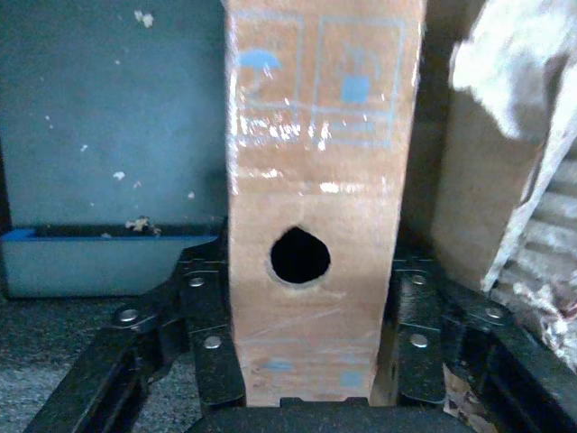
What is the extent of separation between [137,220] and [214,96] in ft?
0.33

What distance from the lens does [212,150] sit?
0.26 metres

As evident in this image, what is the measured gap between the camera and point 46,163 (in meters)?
0.26

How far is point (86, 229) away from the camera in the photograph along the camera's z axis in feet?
0.88

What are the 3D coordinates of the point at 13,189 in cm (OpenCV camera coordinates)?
(-18.4, -1.8, 25.7)

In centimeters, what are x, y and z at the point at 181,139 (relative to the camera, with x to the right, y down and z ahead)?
(-7.1, -5.1, 26.0)

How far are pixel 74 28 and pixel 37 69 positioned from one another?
0.114 feet

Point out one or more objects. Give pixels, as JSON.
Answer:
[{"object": "box", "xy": [315, 162]}]

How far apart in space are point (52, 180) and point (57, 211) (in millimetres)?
21

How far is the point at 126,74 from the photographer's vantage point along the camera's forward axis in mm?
246

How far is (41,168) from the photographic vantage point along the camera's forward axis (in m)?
0.26

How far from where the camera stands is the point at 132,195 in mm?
266

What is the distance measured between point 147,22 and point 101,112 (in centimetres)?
6.3

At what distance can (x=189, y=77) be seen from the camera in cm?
25.0

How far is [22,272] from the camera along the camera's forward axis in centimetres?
25.7
